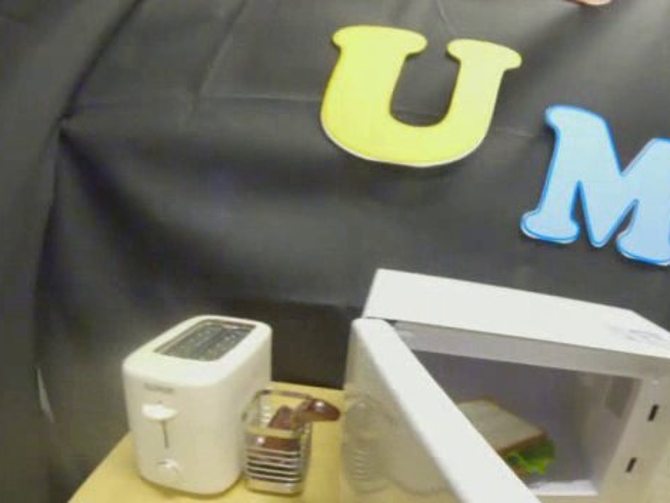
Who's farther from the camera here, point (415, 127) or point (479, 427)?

point (415, 127)

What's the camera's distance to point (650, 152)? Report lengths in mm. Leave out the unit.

772

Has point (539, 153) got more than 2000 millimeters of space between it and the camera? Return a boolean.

false

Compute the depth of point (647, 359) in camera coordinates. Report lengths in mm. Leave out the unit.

393

